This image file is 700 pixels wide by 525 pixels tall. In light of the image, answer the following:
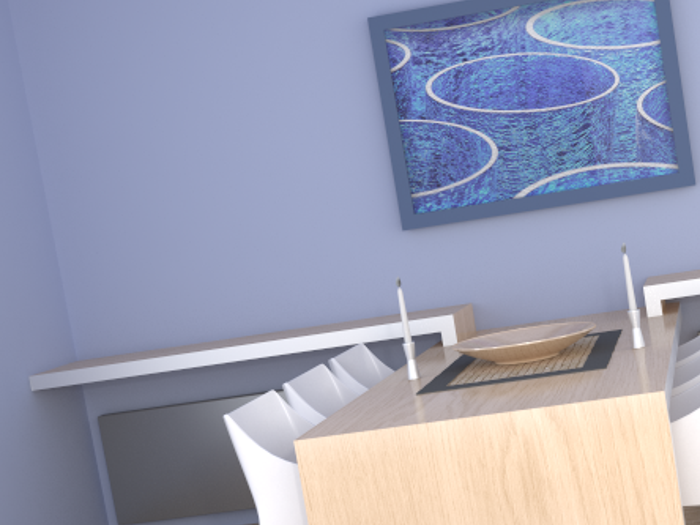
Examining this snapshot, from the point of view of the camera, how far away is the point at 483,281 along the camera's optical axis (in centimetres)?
599

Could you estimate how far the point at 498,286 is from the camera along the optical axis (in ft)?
19.6

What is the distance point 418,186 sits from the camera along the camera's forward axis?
5961 millimetres

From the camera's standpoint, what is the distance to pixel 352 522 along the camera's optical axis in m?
3.76

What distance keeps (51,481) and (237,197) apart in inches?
56.8

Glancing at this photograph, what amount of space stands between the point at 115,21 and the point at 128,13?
0.07 metres

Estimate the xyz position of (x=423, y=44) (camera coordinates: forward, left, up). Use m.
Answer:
(5.91, -0.31, 0.91)

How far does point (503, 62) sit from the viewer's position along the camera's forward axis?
19.1 ft

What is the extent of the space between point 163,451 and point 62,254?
99 cm

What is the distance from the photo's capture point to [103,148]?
6.37m

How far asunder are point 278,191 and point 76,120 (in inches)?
37.8

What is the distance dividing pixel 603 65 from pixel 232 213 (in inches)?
68.4

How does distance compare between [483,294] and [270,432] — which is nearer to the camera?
[270,432]

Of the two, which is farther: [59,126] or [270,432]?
[59,126]

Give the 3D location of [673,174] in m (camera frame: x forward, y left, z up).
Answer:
(5.69, -1.33, 0.37)

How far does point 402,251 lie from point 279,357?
2.40ft

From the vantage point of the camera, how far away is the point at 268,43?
20.2ft

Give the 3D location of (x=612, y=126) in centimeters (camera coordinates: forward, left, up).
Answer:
(574, -108, 56)

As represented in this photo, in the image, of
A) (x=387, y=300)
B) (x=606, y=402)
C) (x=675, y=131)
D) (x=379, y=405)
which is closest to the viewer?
(x=606, y=402)

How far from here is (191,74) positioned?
624 centimetres

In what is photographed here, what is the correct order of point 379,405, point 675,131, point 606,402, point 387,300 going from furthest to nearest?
point 387,300 > point 675,131 > point 379,405 > point 606,402

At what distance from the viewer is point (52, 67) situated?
252 inches

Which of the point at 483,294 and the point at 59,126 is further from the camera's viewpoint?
the point at 59,126
